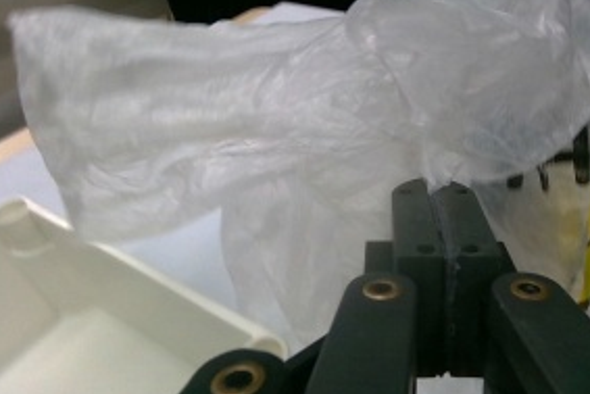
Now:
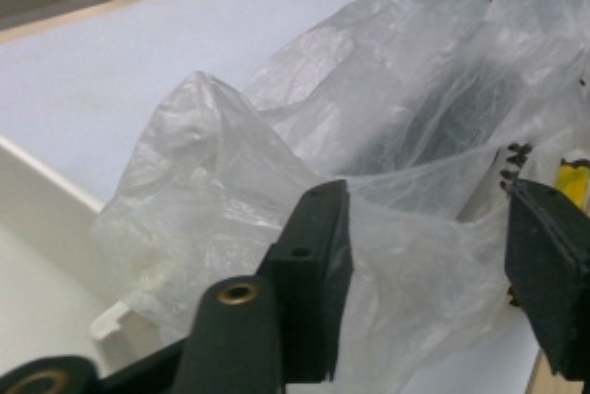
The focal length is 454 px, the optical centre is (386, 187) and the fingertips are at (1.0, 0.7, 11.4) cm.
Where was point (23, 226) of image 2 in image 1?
[129, 311]
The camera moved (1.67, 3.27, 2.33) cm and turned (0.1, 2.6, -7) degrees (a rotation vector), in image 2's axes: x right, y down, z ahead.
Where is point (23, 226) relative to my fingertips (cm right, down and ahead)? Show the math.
Same point in image 1: (129, 311)
Lens distortion: small
With the camera's turn undone = (129, 311) rotated by (-0.1, -2.6, 7) degrees = (87, 281)
Parallax in x = 87 - 23 = 64 px
Pixels from centre = 87 - 386 = -299 px
Depth = (focal length * move right - pixels from centre * move ahead) / parallax = (454 * 1.67 - (-299) * 2.33) / 64 = (758.18 - (-696.67)) / 64 = 1454.85 / 64 = 22.7 cm
Right of the camera: about -18.3 cm
Down from the camera: about 1.9 cm
Offset = (right, down, depth) - fingertips = (-18.3, 1.9, 22.7) - (1.0, 0.7, 11.4) = (-19.3, 1.2, 11.3) cm
Between the fingers? no
